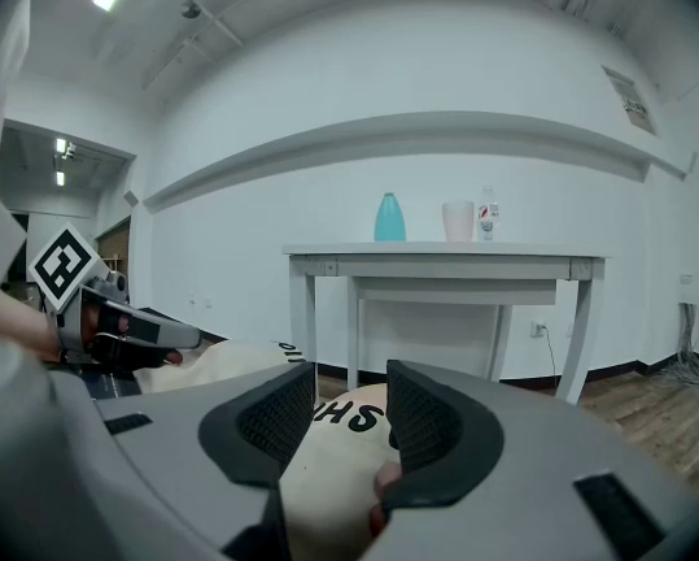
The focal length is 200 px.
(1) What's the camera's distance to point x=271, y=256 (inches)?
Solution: I'd say 50.4 inches.
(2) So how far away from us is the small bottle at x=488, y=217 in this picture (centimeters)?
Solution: About 53.8 centimeters from the camera.
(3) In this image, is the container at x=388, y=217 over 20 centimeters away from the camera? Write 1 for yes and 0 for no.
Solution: 1
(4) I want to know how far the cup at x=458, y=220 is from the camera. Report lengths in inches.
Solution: 15.8 inches from the camera.
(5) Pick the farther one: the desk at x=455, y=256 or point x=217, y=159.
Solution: The farther one is point x=217, y=159.
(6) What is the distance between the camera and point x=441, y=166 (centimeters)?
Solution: Its depth is about 90.4 centimeters.
